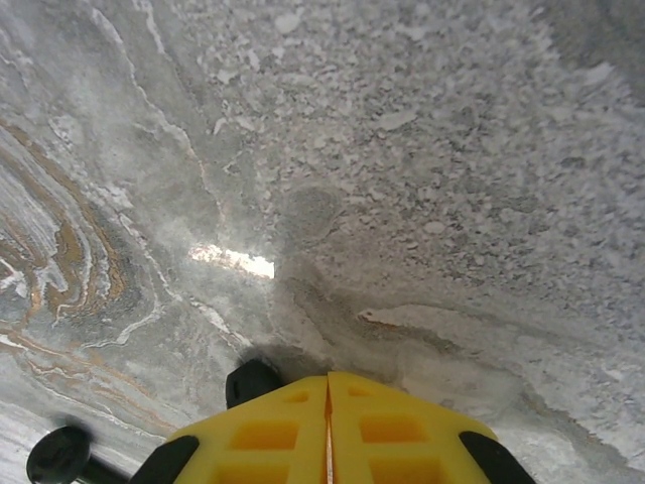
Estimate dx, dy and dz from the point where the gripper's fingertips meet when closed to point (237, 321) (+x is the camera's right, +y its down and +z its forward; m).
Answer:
(-0.021, -0.017, -0.003)

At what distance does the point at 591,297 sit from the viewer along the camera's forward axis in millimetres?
72

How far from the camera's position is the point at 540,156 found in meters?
0.063

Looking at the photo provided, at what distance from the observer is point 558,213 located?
0.219ft

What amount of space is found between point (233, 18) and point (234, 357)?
0.235ft

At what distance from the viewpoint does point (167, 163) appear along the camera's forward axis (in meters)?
0.076

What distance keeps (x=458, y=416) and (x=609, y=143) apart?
5.1 centimetres

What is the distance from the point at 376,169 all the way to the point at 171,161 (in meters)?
0.039

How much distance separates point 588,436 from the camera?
8.6 cm

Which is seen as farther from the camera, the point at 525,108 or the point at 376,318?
the point at 376,318

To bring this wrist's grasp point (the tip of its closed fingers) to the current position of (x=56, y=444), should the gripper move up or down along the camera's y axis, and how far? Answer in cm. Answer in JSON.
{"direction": "down", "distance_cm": 2.4}

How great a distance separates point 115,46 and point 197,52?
0.050 ft

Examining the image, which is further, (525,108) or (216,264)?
(216,264)

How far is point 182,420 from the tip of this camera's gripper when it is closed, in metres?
0.046

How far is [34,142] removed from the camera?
0.260ft

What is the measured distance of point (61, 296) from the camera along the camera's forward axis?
0.097 meters

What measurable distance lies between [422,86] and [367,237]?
2.8cm

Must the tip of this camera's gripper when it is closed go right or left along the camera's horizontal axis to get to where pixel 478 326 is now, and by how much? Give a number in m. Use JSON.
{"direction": "right", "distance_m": 0.030}

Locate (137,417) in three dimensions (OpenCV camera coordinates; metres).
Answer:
(-0.054, 0.051, 0.112)

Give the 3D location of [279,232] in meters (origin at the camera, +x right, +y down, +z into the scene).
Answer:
(-0.009, -0.002, 0.078)

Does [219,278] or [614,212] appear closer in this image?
[614,212]

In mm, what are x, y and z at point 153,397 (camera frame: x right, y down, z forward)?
(-47, 43, 107)

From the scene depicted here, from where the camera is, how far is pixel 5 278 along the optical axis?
98 mm

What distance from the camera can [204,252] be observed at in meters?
0.083

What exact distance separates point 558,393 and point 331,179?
66 mm
